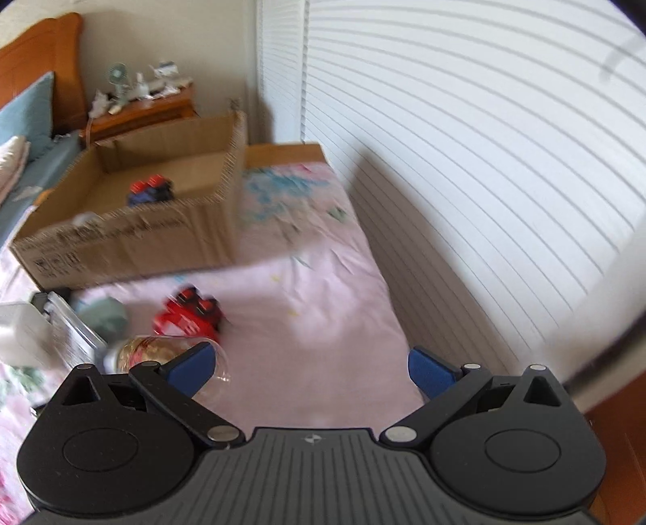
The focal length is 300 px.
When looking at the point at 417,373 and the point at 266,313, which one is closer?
the point at 417,373

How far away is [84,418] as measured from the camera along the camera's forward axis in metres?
0.050

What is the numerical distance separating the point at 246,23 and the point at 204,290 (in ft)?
4.752

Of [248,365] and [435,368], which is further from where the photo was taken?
[248,365]

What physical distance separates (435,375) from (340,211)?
10.05 inches

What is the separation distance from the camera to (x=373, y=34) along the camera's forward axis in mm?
350

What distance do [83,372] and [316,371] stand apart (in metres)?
0.159

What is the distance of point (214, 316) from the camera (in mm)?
210

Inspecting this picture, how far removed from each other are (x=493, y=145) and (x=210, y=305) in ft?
0.993

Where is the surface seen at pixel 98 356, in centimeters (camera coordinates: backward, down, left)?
(-17.9, 6.0, 16.4)

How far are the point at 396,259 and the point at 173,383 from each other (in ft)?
1.487

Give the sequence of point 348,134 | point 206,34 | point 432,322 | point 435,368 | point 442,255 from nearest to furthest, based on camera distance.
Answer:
point 435,368 → point 442,255 → point 432,322 → point 348,134 → point 206,34

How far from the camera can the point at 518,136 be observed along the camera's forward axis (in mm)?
212

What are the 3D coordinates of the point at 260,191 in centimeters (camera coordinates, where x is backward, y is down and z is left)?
(-35.8, -10.5, 6.7)

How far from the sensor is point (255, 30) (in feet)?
3.466

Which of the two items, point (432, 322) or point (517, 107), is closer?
point (517, 107)

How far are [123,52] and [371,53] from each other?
51.03 inches

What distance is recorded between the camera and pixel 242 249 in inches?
11.41

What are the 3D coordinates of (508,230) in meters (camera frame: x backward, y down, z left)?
(-0.261, -0.048, -0.199)

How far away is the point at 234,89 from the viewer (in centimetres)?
128.3

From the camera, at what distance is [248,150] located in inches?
17.21

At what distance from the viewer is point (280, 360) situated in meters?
0.214

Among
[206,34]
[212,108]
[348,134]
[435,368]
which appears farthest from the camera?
[212,108]
